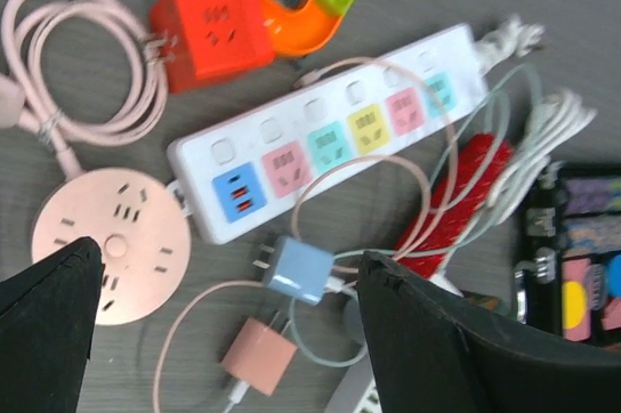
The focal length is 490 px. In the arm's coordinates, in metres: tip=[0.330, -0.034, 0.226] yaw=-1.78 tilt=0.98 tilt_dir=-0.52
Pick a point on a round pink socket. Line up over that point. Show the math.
Round pink socket: pixel (113, 243)
Going straight down, the gripper lands at: (113, 236)
Offset right in the image ≈ 0.000 m
Offset up in the image ≈ -0.004 m
Image right, in the arm's axes = (cos(yaw), sin(yaw)) = (cos(-1.78), sin(-1.78)) = (-0.208, -0.978)
Image up, in the arm's axes = (-sin(yaw), cos(yaw)) = (0.978, -0.208)
Move = offset right × image right + offset up × image up = 0.000 × (-0.208, -0.978) + (-0.004) × (0.978, -0.208) = (-0.004, 0.001) m
New position = tip + move = (0.330, -0.034) + (-0.004, 0.001) = (0.326, -0.033) m
Distance to move = √((-0.004)² + 0.001²) = 0.004 m
Lined up already (within 0.02 m)? 0.004 < 0.02, so yes
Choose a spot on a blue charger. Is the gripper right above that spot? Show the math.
Blue charger: pixel (299, 269)
Going straight down, the gripper lands at: (113, 236)
Offset right in the image ≈ 0.138 m
Offset up in the image ≈ -0.027 m
Image right, in the arm's axes = (cos(yaw), sin(yaw)) = (cos(-1.78), sin(-1.78)) = (-0.208, -0.978)
Image up, in the arm's axes = (-sin(yaw), cos(yaw)) = (0.978, -0.208)
Move = offset right × image right + offset up × image up = 0.138 × (-0.208, -0.978) + (-0.027) × (0.978, -0.208) = (-0.055, -0.129) m
New position = tip + move = (0.330, -0.034) + (-0.055, -0.129) = (0.275, -0.163) m
Distance to move = √((-0.055)² + (-0.129)²) = 0.140 m
Lined up (within 0.02 m)? 0.140 ≥ 0.02, so no
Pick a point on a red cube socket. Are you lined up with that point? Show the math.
Red cube socket: pixel (214, 30)
Going straight down, the gripper lands at: (113, 236)
Offset right in the image ≈ 0.053 m
Offset up in the image ≈ 0.130 m
Image right, in the arm's axes = (cos(yaw), sin(yaw)) = (cos(-1.78), sin(-1.78)) = (-0.208, -0.978)
Image up, in the arm's axes = (-sin(yaw), cos(yaw)) = (0.978, -0.208)
Move = offset right × image right + offset up × image up = 0.053 × (-0.208, -0.978) + 0.130 × (0.978, -0.208) = (0.116, -0.079) m
New position = tip + move = (0.330, -0.034) + (0.116, -0.079) = (0.446, -0.113) m
Distance to move = √(0.116² + (-0.079)²) = 0.140 m
Lined up (within 0.02 m)? 0.140 ≥ 0.02, so no
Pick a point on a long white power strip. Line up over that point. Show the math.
Long white power strip: pixel (328, 132)
Going straight down, the gripper lands at: (113, 236)
Offset right in the image ≈ 0.160 m
Offset up in the image ≈ 0.078 m
Image right, in the arm's axes = (cos(yaw), sin(yaw)) = (cos(-1.78), sin(-1.78)) = (-0.208, -0.978)
Image up, in the arm's axes = (-sin(yaw), cos(yaw)) = (0.978, -0.208)
Move = offset right × image right + offset up × image up = 0.160 × (-0.208, -0.978) + 0.078 × (0.978, -0.208) = (0.043, -0.173) m
New position = tip + move = (0.330, -0.034) + (0.043, -0.173) = (0.373, -0.207) m
Distance to move = √(0.043² + (-0.173)²) = 0.178 m
Lined up already (within 0.02 m)? 0.178 ≥ 0.02, so no
